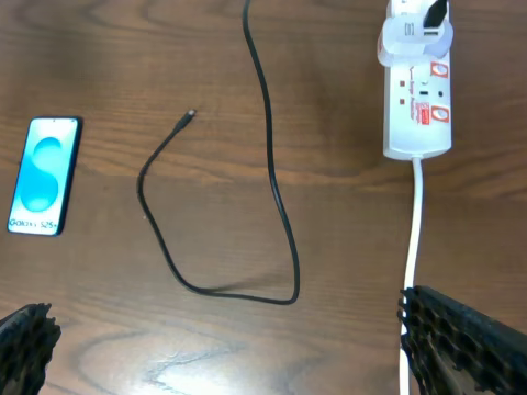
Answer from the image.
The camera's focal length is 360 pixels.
(1) If each object's y is its pixel distance from the top edge of the image, which is nearer zero, the charger at (414,42) or the phone at (48,158)?
Solution: The charger
(2) Seen from the reverse side of a transparent slide of this photo, which side of the charger at (414,42) is the phone at (48,158) on: right or left?
Solution: Right
(3) A curtain drawn sideways across the camera's view hides the phone at (48,158) sooner than the charger at (414,42). Was it drawn from the left or right?
Solution: Left
